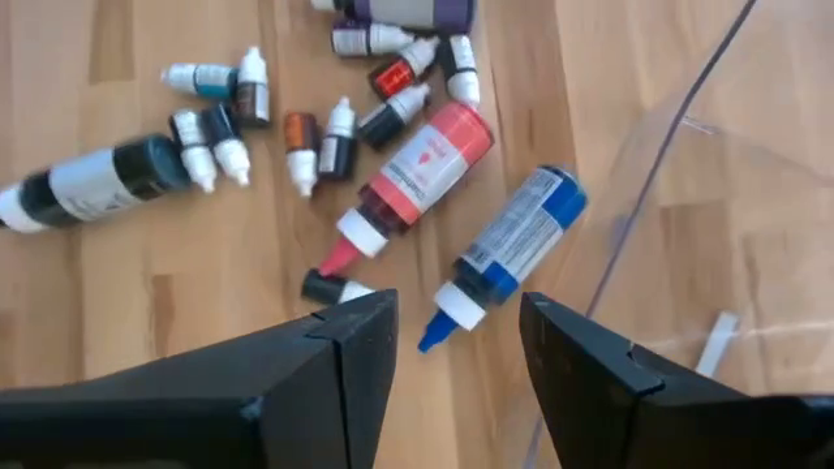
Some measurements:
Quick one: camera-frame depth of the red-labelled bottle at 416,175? 22 centimeters
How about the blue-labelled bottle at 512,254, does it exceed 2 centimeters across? yes
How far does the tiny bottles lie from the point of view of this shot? 24 centimeters
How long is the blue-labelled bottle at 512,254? 12 centimeters
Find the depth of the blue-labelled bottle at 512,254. 22 centimeters
